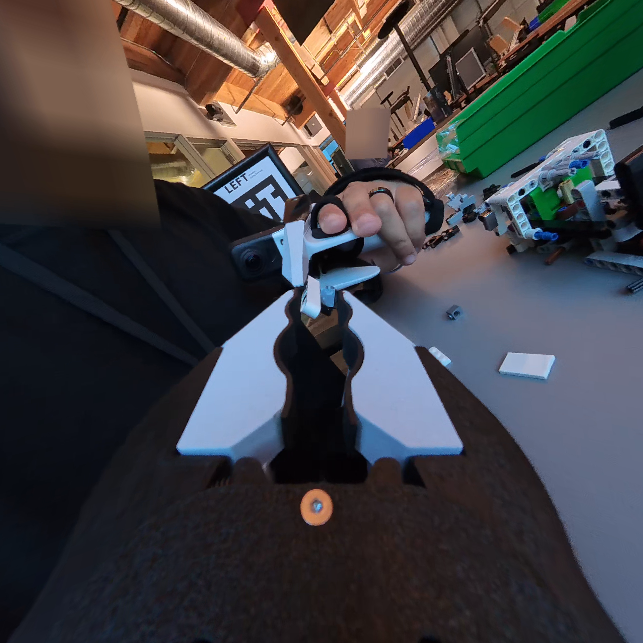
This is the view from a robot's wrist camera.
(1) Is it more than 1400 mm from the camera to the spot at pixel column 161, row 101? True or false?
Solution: true
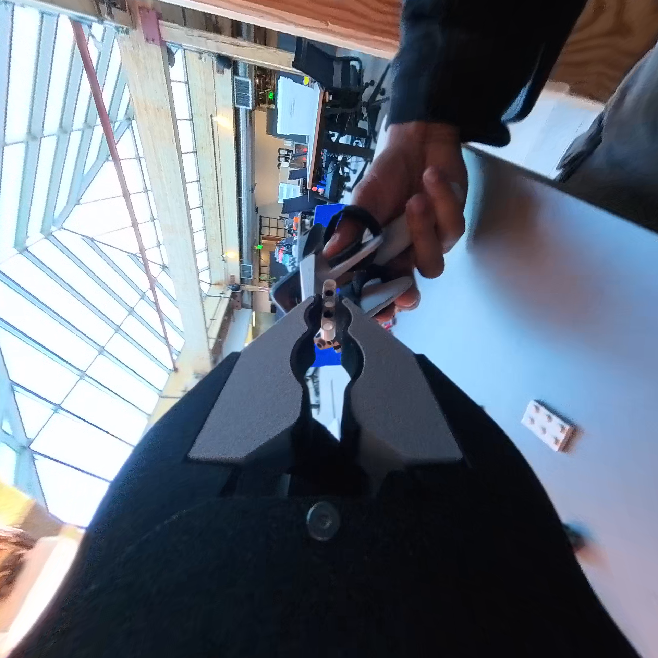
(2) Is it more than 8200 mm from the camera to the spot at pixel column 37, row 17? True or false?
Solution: false
